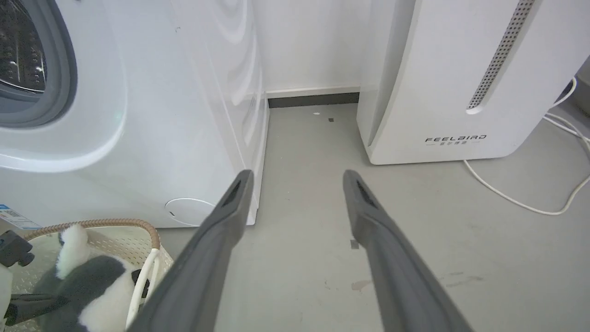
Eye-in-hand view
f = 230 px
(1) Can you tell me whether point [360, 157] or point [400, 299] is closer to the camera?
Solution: point [400, 299]
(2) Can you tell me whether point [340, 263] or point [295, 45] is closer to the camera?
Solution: point [340, 263]
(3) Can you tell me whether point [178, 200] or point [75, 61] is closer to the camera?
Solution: point [75, 61]
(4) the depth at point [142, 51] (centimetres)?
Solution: 23.0
